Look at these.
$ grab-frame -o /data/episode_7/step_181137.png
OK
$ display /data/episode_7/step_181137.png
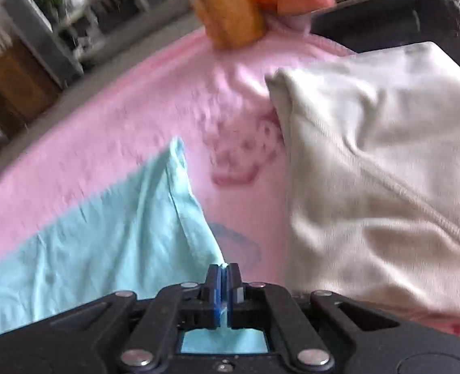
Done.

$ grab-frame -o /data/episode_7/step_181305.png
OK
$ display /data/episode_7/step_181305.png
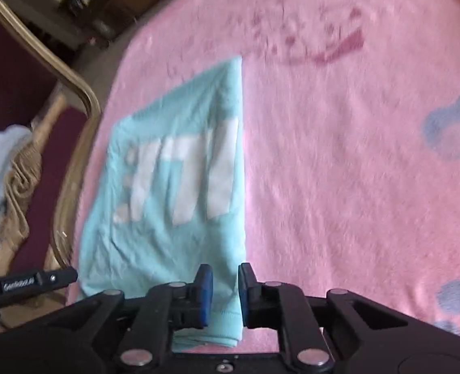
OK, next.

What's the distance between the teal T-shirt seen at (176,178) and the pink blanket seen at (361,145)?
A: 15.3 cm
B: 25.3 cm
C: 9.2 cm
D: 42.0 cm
A
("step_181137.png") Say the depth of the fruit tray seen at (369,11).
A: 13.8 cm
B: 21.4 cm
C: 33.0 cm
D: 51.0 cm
C
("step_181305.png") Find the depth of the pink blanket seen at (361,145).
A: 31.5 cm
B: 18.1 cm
B
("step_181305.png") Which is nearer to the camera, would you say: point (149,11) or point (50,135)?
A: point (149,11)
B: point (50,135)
B
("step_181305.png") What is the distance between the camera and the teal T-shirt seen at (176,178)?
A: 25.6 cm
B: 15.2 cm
A
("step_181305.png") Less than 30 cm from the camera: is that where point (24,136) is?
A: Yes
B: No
B
